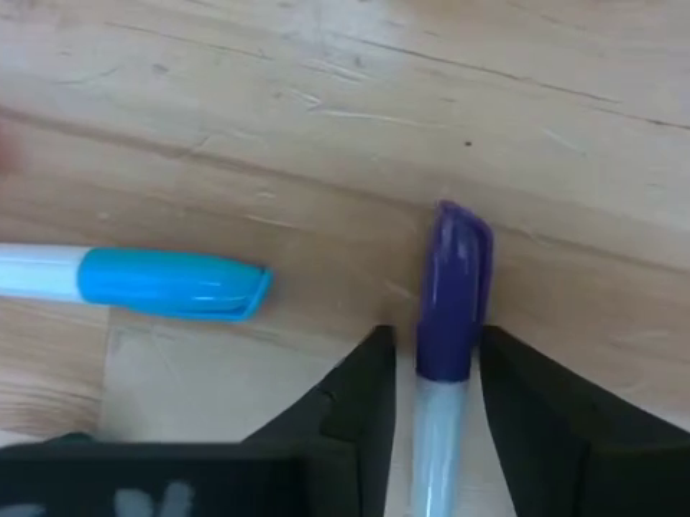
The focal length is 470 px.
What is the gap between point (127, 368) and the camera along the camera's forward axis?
0.384 feet

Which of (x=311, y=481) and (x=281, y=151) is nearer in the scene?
(x=311, y=481)

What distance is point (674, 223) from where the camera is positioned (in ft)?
0.31

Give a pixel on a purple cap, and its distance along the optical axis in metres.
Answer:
(452, 280), 0.095 metres

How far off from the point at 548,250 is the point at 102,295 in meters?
0.10

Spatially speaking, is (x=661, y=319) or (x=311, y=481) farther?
(x=661, y=319)

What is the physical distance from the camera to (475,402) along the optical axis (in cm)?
10.9

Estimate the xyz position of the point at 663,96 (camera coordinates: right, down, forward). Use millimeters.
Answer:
(66, -34, 90)

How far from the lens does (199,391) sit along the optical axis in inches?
4.58

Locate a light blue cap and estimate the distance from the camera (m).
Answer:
(167, 277), 0.101 m

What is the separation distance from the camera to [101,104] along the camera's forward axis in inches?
4.08

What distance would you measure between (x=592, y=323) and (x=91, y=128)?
4.68 inches

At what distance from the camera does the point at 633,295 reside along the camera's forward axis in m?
0.10

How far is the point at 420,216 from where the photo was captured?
101 mm

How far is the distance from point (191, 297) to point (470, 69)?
0.07 metres

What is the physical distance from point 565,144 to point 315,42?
2.21 inches

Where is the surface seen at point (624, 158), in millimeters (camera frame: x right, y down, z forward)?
(59, -21, 93)

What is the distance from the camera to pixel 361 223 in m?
0.10
